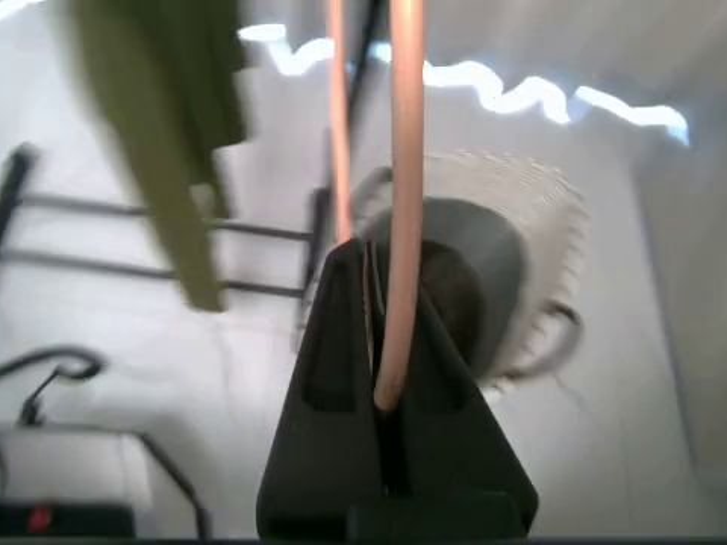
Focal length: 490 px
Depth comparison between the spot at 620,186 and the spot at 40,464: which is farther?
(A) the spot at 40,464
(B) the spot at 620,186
B
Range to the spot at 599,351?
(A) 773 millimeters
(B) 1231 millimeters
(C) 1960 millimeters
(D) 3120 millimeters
B
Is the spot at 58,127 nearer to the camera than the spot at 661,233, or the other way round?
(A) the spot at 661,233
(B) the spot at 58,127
B
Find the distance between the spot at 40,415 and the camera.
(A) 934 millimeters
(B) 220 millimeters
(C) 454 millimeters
A
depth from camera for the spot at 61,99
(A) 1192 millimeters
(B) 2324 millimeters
A
